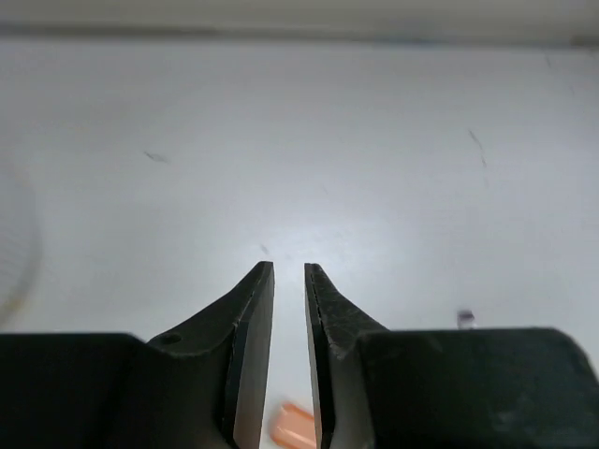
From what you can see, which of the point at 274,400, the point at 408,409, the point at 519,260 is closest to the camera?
the point at 408,409

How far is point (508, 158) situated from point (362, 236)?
20.7cm

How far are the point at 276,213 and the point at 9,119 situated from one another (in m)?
0.23

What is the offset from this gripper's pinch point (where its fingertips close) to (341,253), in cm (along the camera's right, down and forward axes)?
(4.0, 0.5, 17.1)

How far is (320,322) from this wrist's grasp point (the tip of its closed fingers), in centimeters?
6.6

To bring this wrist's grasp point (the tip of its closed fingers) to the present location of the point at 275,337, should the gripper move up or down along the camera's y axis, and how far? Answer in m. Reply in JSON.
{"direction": "down", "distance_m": 0.068}

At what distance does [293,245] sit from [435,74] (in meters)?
0.27

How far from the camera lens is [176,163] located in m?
0.31

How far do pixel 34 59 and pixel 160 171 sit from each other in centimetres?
15.1

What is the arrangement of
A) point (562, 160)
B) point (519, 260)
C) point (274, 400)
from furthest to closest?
point (562, 160) → point (519, 260) → point (274, 400)

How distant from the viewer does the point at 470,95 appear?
422mm

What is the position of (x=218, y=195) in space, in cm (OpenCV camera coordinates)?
(-7.1, -3.0, 31.3)

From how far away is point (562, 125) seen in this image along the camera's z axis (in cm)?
44.3

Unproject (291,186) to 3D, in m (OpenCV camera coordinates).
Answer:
(-0.010, -0.039, 0.331)

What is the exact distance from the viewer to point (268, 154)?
0.34m

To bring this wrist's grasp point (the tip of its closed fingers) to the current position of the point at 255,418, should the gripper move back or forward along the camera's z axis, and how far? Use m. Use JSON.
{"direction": "back", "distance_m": 0.052}

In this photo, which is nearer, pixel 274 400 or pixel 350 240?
pixel 274 400

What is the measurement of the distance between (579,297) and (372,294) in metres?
0.22

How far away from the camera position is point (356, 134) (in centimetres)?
36.5

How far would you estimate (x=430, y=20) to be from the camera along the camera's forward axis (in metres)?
0.41

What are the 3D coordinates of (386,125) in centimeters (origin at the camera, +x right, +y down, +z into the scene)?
(8.7, -10.8, 37.8)

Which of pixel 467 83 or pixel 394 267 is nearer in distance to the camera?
pixel 394 267

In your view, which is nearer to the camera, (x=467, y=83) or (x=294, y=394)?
(x=294, y=394)

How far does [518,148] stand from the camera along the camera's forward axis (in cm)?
41.2

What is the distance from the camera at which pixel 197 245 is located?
296 millimetres

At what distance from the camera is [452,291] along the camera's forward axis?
0.33 meters

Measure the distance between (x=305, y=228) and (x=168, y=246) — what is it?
0.11 m
